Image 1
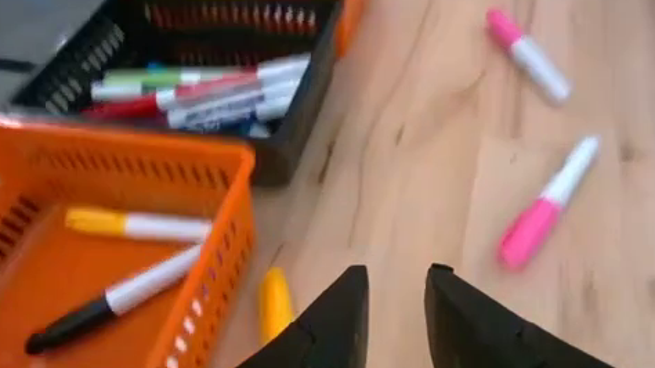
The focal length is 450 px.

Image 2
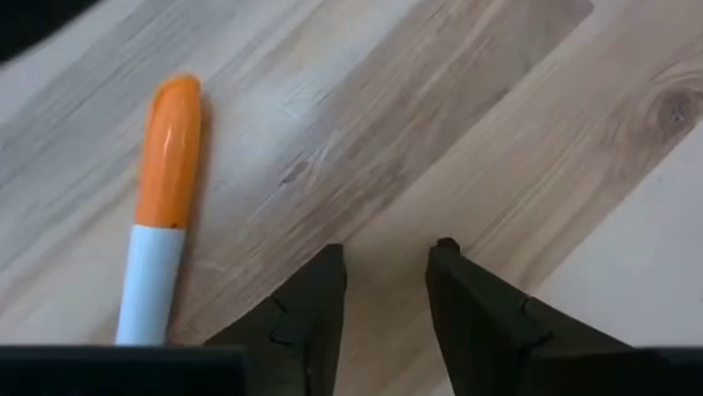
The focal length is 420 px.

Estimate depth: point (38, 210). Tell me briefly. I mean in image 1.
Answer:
About 253 mm from the camera.
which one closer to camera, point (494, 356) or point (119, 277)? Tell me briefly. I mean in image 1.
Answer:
Point (494, 356), it seems.
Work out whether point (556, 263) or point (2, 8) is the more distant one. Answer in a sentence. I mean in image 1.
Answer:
Point (2, 8) is deeper.
